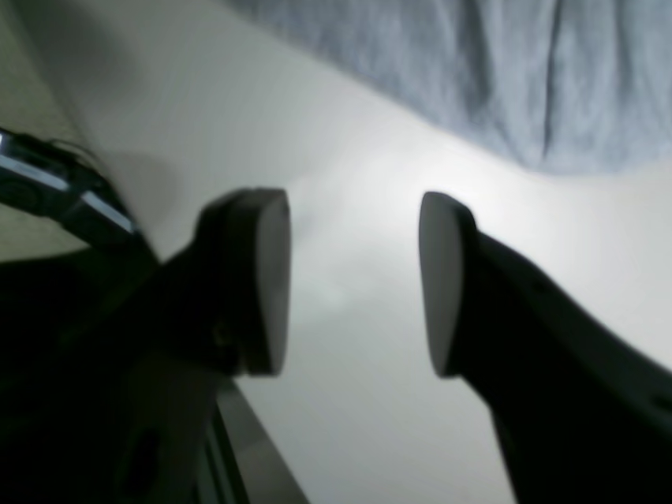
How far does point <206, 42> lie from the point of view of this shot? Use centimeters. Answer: 12.4 cm
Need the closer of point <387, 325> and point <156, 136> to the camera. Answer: point <156, 136>
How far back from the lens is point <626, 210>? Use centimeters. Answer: 26.9 cm
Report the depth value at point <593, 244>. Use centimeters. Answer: 27.1 cm
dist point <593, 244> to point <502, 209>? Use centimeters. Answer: 10.2 cm
